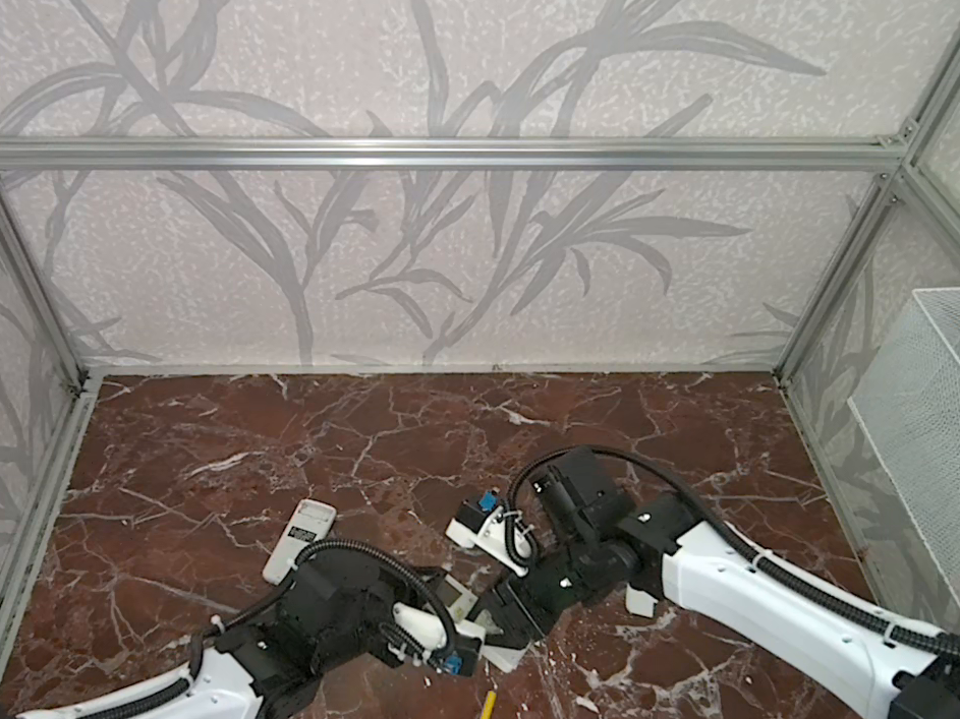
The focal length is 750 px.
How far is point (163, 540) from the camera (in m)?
1.045
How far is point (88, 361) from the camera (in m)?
1.274
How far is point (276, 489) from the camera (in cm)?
110.4
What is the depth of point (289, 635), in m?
0.655
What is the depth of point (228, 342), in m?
1.253
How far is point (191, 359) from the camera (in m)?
1.276
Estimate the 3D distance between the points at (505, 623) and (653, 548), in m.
0.189
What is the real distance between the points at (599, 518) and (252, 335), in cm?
75.1
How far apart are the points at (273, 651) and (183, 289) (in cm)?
70.7
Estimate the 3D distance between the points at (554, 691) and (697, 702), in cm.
17.1
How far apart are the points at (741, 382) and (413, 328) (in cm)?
55.5
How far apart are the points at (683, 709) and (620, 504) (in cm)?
36.6
